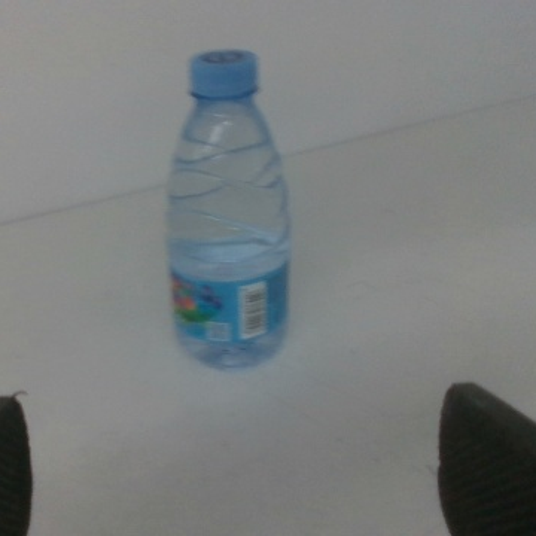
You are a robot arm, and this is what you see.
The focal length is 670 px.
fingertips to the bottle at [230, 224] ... 208 mm
